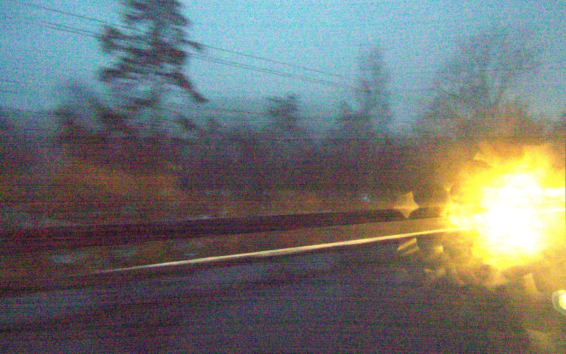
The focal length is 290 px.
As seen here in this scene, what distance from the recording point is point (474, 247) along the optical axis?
6662mm

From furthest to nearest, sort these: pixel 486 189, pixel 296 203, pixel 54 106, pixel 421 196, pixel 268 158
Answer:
pixel 486 189 > pixel 268 158 > pixel 421 196 > pixel 54 106 > pixel 296 203

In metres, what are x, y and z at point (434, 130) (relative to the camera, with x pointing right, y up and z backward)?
(9.88, 3.09, -19.14)

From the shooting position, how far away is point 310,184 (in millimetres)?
27711

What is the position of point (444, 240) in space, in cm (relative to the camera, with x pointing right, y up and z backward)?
(403, -150, -735)

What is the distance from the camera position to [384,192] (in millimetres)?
29516

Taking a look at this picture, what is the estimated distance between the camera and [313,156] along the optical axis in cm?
2866

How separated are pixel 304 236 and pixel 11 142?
42216mm

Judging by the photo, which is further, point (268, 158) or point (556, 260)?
point (268, 158)

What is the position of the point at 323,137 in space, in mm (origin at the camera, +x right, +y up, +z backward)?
(6747, 7200, -51588)

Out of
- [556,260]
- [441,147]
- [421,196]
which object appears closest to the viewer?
[556,260]

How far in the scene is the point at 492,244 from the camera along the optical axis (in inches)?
269

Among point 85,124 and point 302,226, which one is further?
point 85,124

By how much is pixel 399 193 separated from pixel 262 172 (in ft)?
45.7

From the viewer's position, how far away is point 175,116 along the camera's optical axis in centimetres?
3259

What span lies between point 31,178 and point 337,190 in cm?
4048

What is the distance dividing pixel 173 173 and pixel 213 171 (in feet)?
131

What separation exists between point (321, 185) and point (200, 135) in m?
12.8

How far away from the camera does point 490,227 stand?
9885mm

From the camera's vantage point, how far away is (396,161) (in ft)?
119

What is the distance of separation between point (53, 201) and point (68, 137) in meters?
12.5

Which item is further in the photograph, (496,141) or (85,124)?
(496,141)

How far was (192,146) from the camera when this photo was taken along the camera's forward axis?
3299cm
